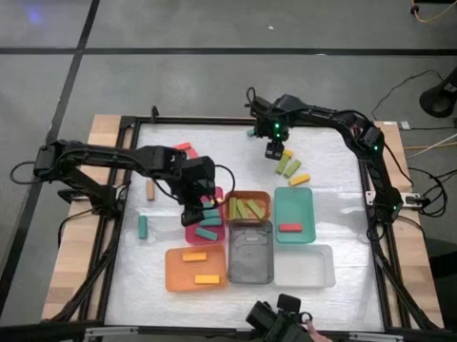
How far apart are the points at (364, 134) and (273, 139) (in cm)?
32.7
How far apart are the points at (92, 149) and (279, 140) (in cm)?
58.3
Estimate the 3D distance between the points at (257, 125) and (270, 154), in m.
0.11
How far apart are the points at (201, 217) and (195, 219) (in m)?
0.02
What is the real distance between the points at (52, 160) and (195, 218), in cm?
35.5
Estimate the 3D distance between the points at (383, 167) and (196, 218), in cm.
52.8
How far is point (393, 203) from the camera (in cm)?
91.6
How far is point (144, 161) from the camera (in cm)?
69.3
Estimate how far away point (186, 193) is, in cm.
80.0
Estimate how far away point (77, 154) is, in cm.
65.9
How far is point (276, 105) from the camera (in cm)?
87.0
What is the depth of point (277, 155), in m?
1.01
